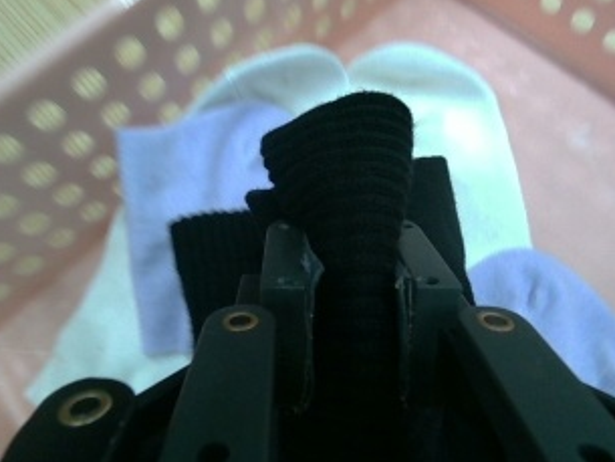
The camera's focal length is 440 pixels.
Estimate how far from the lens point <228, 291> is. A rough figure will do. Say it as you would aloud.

One hundred nineteen millimetres

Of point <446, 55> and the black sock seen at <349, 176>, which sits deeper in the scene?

Point <446, 55>

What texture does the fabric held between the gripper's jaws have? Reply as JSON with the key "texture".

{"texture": "ribbed"}

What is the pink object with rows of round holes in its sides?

It is a plastic basket.

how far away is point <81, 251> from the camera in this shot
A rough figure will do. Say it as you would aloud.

One hundred seventy-five millimetres

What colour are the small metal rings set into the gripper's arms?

Brass or bronze

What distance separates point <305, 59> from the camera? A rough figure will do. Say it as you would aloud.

One hundred sixty-six millimetres

